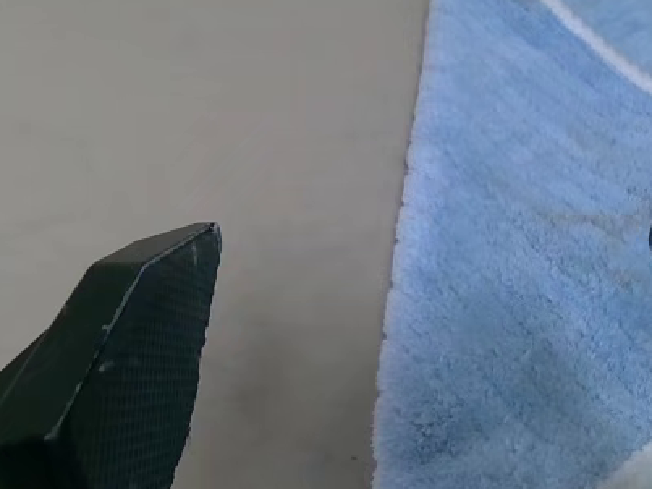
the spot at (x=557, y=208) depth value:
20 centimetres.
closer one (the spot at (x=607, y=120), the spot at (x=423, y=462)):
The spot at (x=423, y=462).
camera range to the spot at (x=544, y=208):
20 centimetres.
the spot at (x=345, y=384) camera distance:
17 centimetres.
the spot at (x=345, y=384) to the spot at (x=544, y=208) straight line:
9 centimetres.
closer to camera (the spot at (x=385, y=104) vs the spot at (x=65, y=324)):
The spot at (x=65, y=324).
